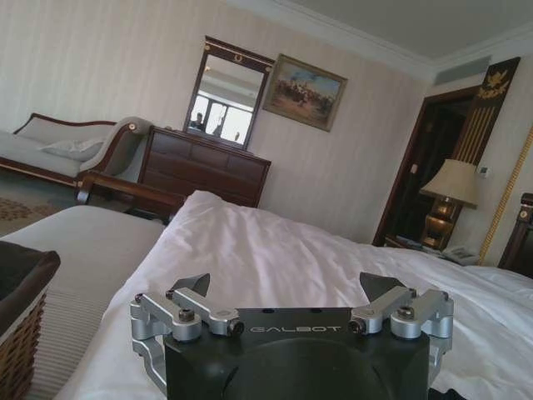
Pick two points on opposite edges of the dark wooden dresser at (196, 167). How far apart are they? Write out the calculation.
True span: about 112.3 cm
Edge pixels: (144, 154), (263, 184)
Span in pixels = sqrt((263 - 144)^2 + (184 - 154)^2) = 123 px
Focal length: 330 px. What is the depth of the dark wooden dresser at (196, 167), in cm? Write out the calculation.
Depth = focal length * true span / span in pixels = 330 * 112.3 / 123 = 301.3 cm
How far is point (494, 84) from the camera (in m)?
2.726
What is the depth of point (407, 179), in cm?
374.0
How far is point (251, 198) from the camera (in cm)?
316.2
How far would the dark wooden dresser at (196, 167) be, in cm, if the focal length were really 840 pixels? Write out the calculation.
Depth = focal length * true span / span in pixels = 840 * 112.3 / 123 = 766.9 cm
